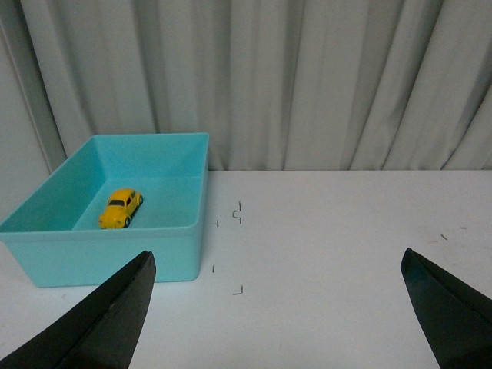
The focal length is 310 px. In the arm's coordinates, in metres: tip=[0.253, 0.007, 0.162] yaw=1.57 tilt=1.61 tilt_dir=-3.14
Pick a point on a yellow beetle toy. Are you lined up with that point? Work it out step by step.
Yellow beetle toy: pixel (121, 209)
Where the gripper would land if lowered vertically: below the picture
Gap right in the picture ≈ -0.203 m
Gap up in the picture ≈ 0.336 m
Picture right, in the arm's axes = (cos(yaw), sin(yaw)) = (cos(1.57), sin(1.57)) = (0.001, 1.000)
Picture up, in the arm's axes = (-sin(yaw), cos(yaw)) = (-1.000, 0.001)
Move = gap right × picture right + gap up × picture up = -0.203 × (0.001, 1.000) + 0.336 × (-1.000, 0.001) = (-0.336, -0.203) m
Goal = tip + move = (0.253, 0.007) + (-0.336, -0.203) = (-0.083, -0.196) m
Distance to move = √((-0.336)² + (-0.203)²) = 0.393 m
Lined up (within 0.02 m)? 0.393 ≥ 0.02, so no
